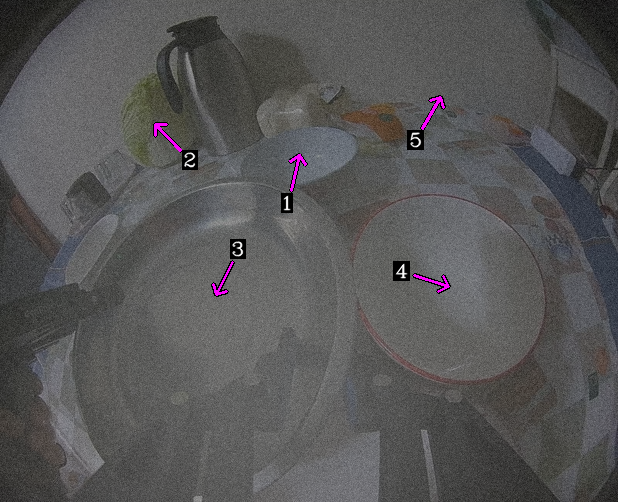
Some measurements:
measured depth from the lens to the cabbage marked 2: 0.309 meters.
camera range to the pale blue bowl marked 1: 0.247 meters.
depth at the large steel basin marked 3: 0.162 meters.
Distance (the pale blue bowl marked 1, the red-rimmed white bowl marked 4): 0.206 meters.
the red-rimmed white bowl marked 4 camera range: 0.156 meters.
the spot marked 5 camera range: 0.350 meters.
